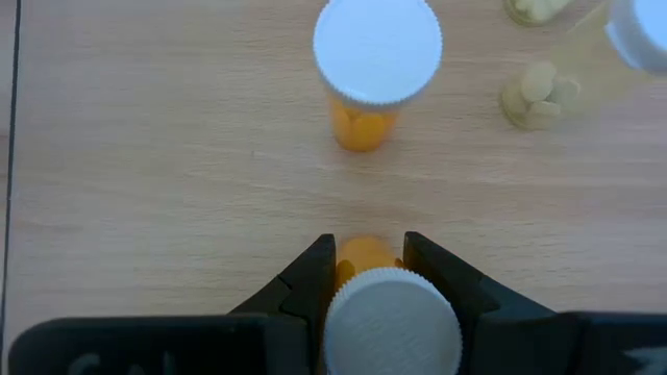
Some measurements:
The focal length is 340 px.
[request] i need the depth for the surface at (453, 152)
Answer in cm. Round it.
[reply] Looks like 13 centimeters.
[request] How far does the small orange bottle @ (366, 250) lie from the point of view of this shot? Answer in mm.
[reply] I'd say 110 millimeters.
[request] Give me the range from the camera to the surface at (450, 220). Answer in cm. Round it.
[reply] It's roughly 12 centimeters from the lens.
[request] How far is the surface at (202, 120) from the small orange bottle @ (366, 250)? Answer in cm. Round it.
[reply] About 8 centimeters.
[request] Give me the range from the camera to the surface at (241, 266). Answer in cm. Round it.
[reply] Maybe 12 centimeters.
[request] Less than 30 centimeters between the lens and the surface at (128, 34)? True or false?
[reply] True
